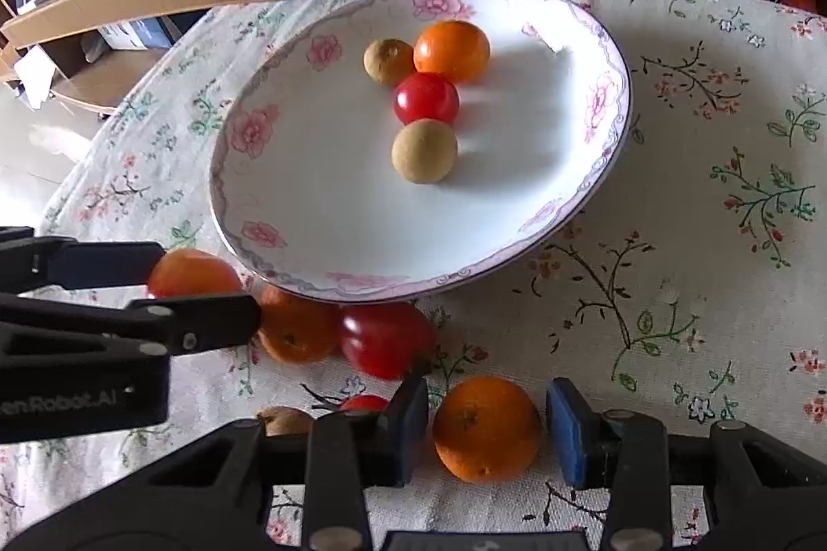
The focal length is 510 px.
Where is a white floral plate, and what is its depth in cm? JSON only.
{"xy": [314, 210], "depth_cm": 21.1}
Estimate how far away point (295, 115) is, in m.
0.23
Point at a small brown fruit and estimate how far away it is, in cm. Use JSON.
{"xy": [425, 148], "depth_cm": 19.7}
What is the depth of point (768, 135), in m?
0.20
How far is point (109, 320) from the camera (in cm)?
10.8
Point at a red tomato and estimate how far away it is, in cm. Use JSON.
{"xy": [387, 337], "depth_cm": 16.5}
